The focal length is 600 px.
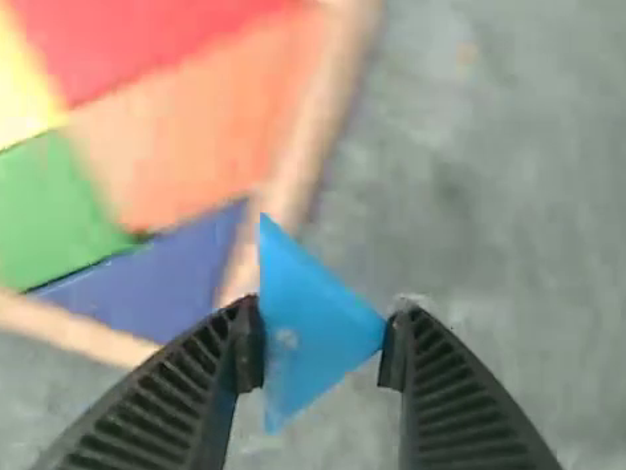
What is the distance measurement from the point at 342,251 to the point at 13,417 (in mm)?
110

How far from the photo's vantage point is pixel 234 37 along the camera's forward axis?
147mm

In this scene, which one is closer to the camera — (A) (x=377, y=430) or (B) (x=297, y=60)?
(B) (x=297, y=60)

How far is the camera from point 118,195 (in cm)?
15.7

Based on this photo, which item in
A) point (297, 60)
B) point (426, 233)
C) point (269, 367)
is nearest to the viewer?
point (269, 367)

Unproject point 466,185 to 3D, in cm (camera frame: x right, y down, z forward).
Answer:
(4.4, -1.4, 17.1)

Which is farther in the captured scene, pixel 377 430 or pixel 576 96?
pixel 377 430

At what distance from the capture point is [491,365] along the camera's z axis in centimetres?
18.9

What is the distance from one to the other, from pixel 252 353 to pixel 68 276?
7.2 cm

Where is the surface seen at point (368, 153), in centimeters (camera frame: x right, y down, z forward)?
(1.5, -2.3, 16.7)

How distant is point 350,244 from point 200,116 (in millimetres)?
56

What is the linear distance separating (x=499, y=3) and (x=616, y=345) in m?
0.11

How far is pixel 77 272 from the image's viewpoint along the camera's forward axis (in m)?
0.16

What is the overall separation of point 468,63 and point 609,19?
0.04 m

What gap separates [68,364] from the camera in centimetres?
17.7

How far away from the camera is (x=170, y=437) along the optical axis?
0.294ft

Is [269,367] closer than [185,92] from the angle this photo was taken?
Yes

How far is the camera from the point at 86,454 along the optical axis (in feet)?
0.28

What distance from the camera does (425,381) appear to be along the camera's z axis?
10.4cm

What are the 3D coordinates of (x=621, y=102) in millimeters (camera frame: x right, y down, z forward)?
(86, -37, 167)

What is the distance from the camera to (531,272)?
180 mm

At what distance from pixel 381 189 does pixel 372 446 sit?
0.274 feet

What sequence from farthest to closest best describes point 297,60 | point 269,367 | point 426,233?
point 426,233, point 297,60, point 269,367
